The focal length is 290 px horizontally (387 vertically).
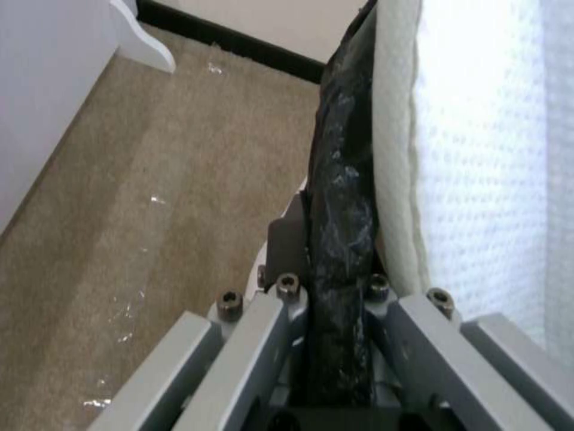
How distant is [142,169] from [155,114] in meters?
0.120

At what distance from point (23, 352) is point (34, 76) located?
33.7cm

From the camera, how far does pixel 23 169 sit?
0.499m

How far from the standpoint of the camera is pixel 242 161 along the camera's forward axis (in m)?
0.664

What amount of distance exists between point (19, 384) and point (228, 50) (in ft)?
2.243

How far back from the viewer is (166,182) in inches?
23.69

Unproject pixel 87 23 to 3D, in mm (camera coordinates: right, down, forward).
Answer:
(-405, -296, 589)

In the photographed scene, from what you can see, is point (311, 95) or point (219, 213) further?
point (311, 95)

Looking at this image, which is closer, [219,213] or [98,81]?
[219,213]

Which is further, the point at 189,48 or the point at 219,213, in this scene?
the point at 189,48

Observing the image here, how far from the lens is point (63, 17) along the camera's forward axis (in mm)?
527

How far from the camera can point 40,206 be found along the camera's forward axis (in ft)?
1.731

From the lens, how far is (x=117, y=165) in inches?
23.37

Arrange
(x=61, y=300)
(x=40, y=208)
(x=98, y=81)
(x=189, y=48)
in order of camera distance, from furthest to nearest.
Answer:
(x=189, y=48)
(x=98, y=81)
(x=40, y=208)
(x=61, y=300)

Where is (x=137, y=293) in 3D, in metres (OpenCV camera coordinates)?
(-0.258, 0.100, 0.506)

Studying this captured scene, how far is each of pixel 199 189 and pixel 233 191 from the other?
2.79 inches

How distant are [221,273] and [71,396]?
26.1cm

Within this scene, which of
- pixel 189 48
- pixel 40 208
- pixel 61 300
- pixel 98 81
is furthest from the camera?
pixel 189 48

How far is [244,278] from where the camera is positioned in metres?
0.558

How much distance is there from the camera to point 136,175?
1.945ft

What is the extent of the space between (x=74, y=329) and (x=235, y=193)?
1.091 ft

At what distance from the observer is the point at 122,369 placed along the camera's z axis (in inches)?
18.04

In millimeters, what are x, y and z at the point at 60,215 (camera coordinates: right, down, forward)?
(-413, -2, 530)
